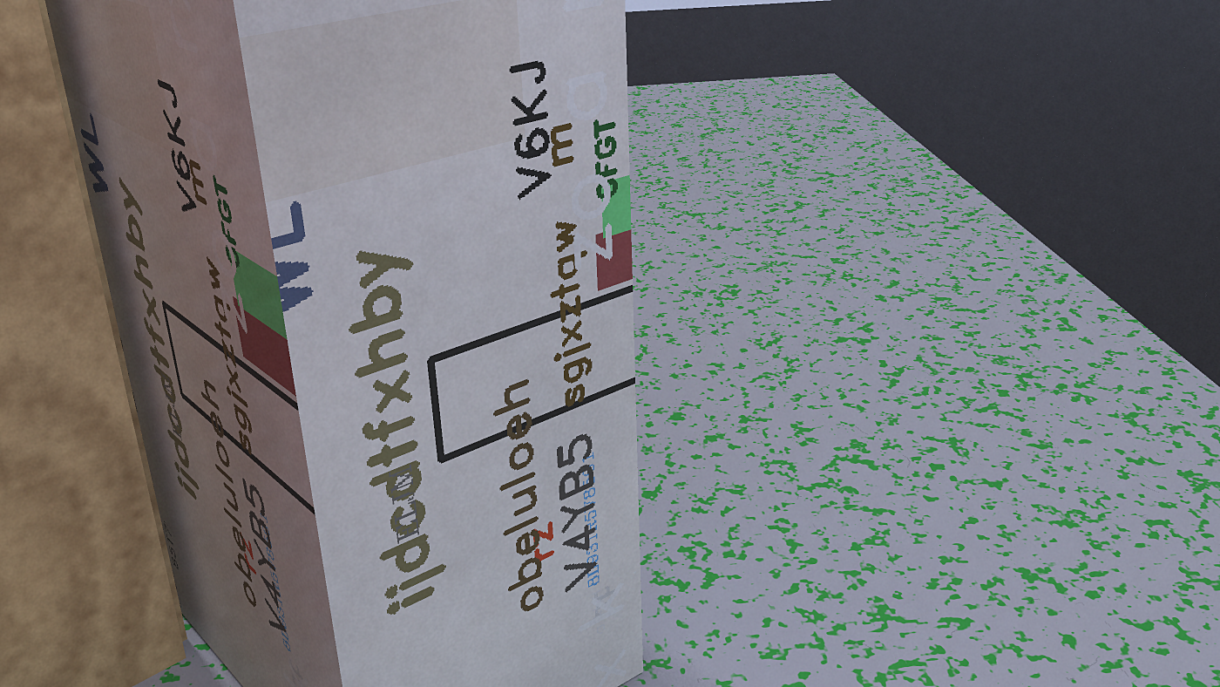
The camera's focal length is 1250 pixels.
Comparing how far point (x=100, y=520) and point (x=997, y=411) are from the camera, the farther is point (x=997, y=411).
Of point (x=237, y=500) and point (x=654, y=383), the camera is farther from point (x=654, y=383).
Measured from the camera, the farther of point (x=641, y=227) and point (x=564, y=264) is point (x=641, y=227).
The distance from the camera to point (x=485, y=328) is 20.8 cm.
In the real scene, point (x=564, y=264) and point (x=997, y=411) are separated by 19.5 cm, point to point.
